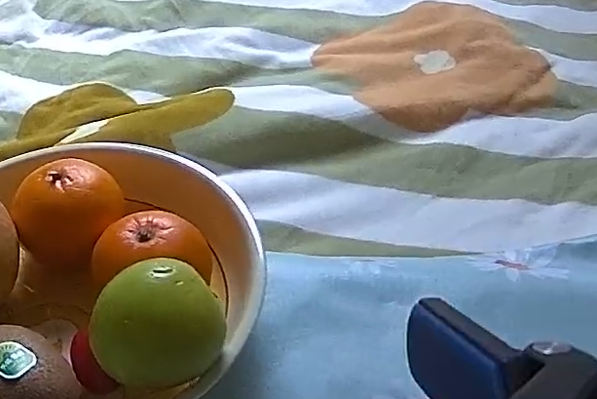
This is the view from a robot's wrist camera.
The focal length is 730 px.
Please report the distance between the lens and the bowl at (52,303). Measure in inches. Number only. 14.4
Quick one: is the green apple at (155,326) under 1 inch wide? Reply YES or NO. NO
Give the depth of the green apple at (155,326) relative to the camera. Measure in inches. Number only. 11.1
